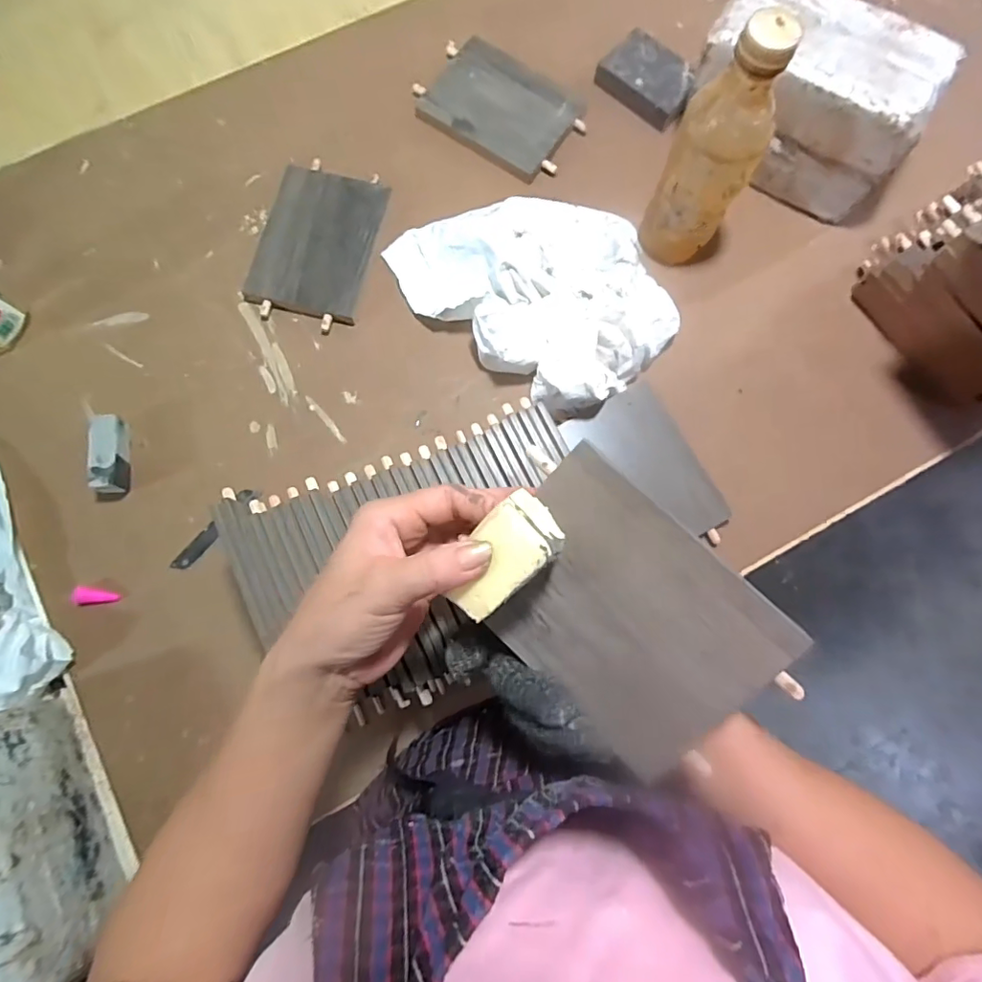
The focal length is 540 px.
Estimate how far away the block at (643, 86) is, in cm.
59.2
